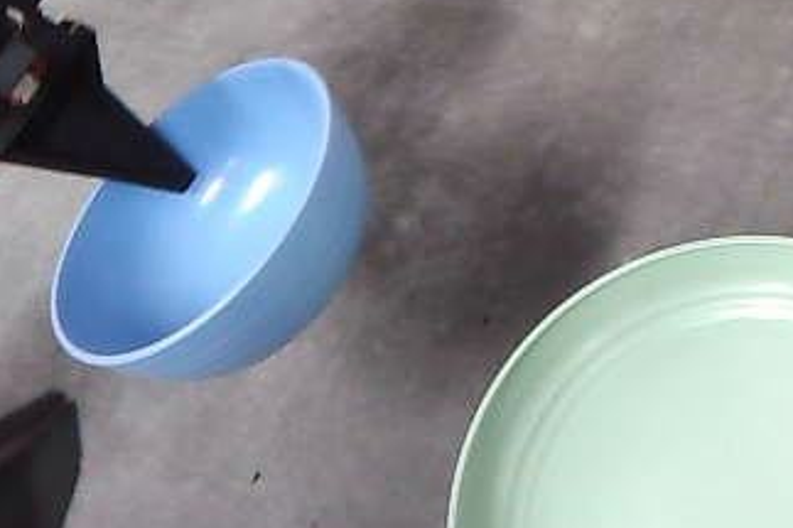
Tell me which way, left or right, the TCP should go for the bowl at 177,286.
Left.
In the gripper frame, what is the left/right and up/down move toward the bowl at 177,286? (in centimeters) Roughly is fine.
Left: 13 cm, then down: 14 cm.
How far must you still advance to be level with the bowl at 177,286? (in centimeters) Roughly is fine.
31 cm.
